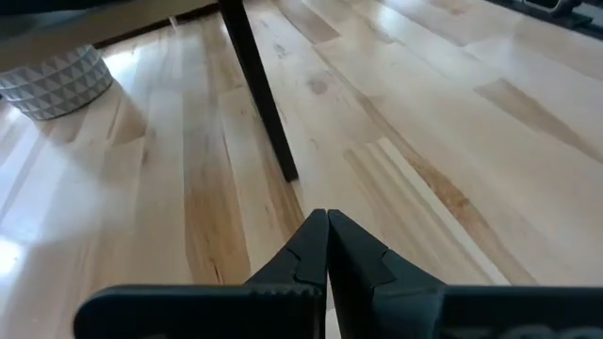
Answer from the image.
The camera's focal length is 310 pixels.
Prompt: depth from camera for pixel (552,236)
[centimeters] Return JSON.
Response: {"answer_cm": 17.2}

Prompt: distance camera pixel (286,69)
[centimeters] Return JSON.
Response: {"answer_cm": 37.9}

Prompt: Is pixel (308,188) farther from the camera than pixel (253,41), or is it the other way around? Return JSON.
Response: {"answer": "pixel (308,188)"}

